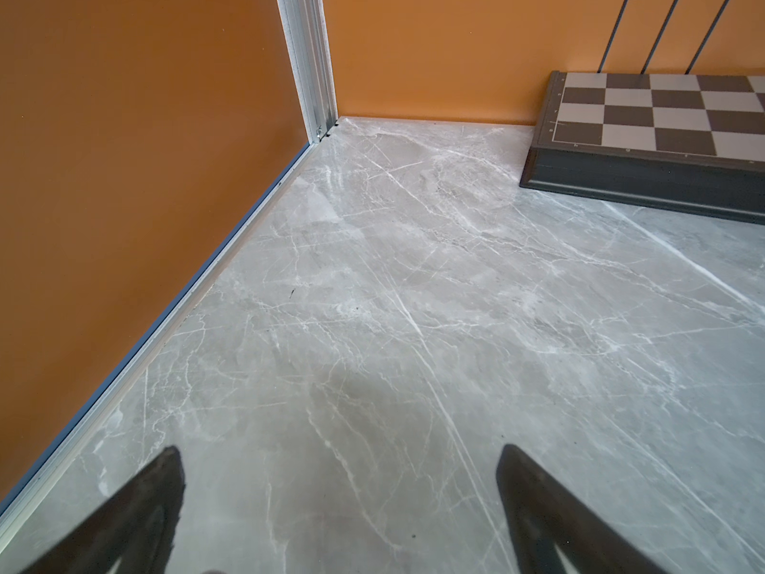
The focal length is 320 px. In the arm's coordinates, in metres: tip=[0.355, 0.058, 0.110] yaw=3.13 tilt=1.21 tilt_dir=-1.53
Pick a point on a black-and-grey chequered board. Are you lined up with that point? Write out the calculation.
Black-and-grey chequered board: pixel (689, 116)
Where the gripper would land, going straight down: (363, 524)
Offset right in the picture ≈ 0.296 m
Offset up in the picture ≈ 0.248 m
Picture right, in the arm's axes = (cos(yaw), sin(yaw)) = (cos(3.13), sin(3.13)) = (-1.000, 0.012)
Picture up, in the arm's axes = (-sin(yaw), cos(yaw)) = (-0.012, -1.000)
Move = offset right * picture right + offset up * picture up = 0.296 * (-1.000, 0.012) + 0.248 * (-0.012, -1.000) = (-0.299, -0.244) m
New position = tip + move = (0.355, 0.058) + (-0.299, -0.244) = (0.056, -0.186) m
Distance to move = sqrt((-0.299)^2 + (-0.244)^2) = 0.386 m
Lined up (within 0.02 m)? 0.386 >= 0.02, so no
